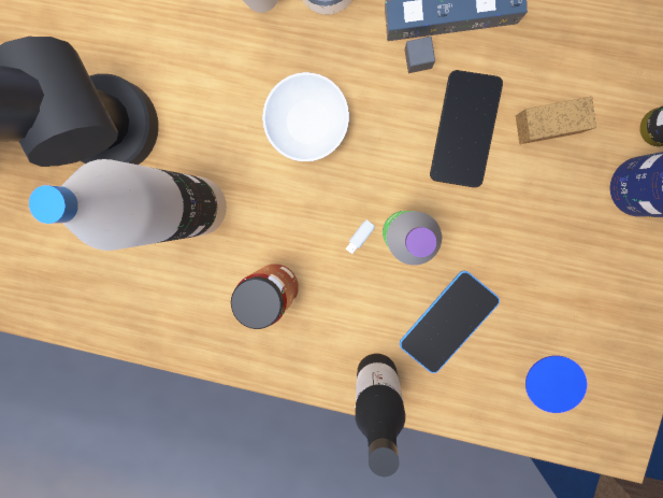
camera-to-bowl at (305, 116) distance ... 62.0 cm
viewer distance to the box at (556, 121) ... 55.9 cm
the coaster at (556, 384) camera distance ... 62.8 cm
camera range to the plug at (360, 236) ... 62.5 cm
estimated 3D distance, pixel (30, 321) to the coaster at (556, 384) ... 81.1 cm
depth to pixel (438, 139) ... 60.5 cm
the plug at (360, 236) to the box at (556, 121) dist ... 29.6 cm
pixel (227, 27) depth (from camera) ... 62.1 cm
